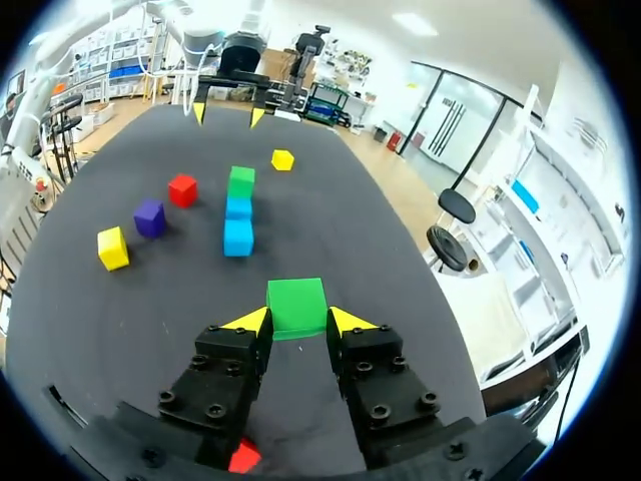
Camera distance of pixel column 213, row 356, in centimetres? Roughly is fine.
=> It's roughly 6 cm from the lens.
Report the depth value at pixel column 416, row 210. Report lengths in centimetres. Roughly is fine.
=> Pixel column 416, row 210 sits about 247 cm away.
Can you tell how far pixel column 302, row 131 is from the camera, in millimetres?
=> It's 612 mm away.
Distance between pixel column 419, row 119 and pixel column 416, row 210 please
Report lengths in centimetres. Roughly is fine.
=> The distance is about 273 cm.
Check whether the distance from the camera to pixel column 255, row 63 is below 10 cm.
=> No.
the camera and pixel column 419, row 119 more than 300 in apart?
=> No.
